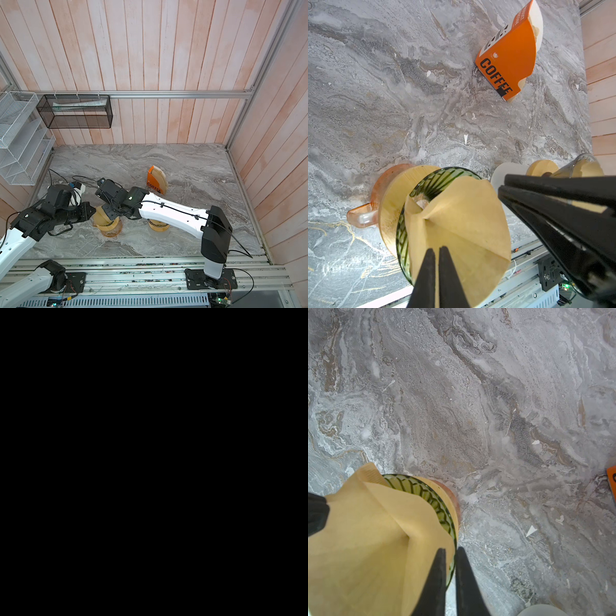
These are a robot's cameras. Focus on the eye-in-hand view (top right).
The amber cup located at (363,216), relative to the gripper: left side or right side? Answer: left
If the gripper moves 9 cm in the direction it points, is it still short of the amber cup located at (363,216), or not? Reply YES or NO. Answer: NO
